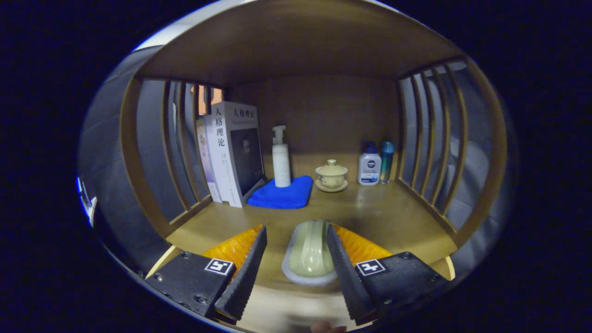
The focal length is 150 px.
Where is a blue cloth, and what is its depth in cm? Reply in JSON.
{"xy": [280, 198], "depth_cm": 31.9}
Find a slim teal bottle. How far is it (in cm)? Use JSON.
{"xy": [387, 147], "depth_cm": 36.2}
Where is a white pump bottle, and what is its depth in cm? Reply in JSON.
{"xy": [280, 147], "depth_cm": 38.3}
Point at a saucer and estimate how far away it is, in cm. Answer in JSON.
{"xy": [317, 181], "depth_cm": 40.8}
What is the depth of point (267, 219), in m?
0.270
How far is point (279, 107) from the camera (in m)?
0.387
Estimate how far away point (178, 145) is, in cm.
23.9
